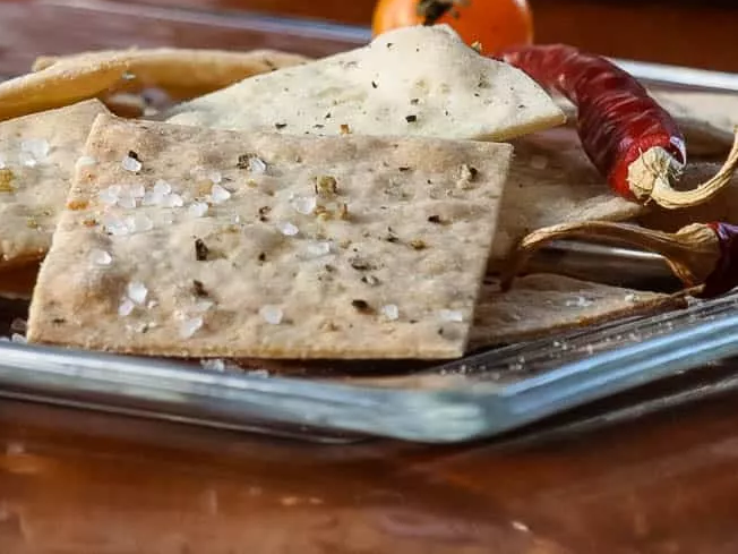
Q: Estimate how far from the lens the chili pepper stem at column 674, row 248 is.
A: 13.1 inches
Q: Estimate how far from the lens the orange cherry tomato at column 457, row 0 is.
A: 16.5 inches
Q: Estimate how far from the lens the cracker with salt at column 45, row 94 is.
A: 14.4 inches
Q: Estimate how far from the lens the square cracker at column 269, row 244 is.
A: 12.7 inches
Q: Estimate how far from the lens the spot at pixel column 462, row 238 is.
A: 12.8 inches
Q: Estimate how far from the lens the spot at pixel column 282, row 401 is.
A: 11.5 inches
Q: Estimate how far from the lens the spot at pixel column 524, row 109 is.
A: 13.8 inches
